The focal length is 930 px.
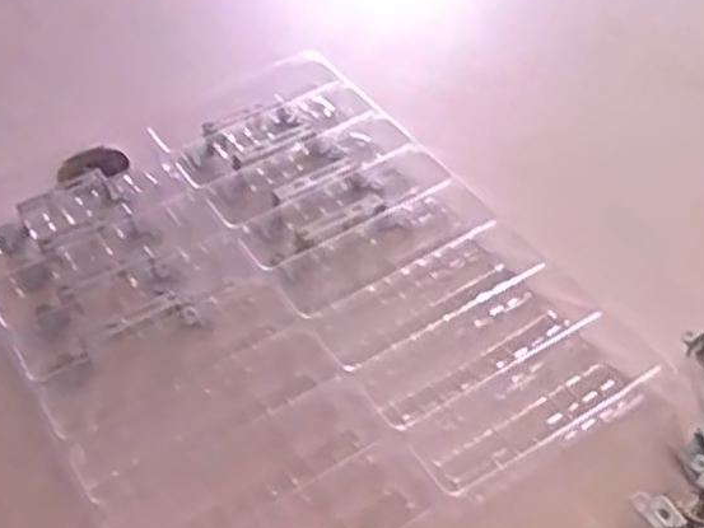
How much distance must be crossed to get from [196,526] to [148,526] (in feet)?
0.115

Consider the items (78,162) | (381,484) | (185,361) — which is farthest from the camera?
(78,162)

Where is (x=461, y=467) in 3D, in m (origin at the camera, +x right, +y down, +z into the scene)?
(0.066, 0.122, 0.561)

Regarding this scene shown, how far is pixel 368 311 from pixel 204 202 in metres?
0.160

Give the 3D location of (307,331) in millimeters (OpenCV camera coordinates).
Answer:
(-29, 44, 610)

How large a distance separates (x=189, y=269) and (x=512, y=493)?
28.9cm

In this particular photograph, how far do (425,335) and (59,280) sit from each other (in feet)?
0.887

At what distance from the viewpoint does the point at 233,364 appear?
60.8 cm

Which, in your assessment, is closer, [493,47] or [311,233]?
[311,233]

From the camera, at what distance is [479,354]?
0.620 metres

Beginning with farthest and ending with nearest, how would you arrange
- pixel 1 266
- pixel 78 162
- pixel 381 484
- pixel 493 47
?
pixel 493 47 → pixel 78 162 → pixel 1 266 → pixel 381 484

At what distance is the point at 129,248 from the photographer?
682 millimetres

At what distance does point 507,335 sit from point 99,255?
11.88 inches

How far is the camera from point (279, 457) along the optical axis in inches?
22.43

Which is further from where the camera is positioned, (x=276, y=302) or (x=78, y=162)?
(x=78, y=162)

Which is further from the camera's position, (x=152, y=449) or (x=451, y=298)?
(x=451, y=298)

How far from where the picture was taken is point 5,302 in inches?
26.05

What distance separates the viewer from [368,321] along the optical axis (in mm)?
641

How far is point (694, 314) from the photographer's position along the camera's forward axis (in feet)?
2.080

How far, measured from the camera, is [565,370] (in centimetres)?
60.3

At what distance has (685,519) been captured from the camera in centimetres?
50.6

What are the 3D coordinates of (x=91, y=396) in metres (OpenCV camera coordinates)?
(-0.171, 0.087, 0.603)

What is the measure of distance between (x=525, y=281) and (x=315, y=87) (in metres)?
0.276
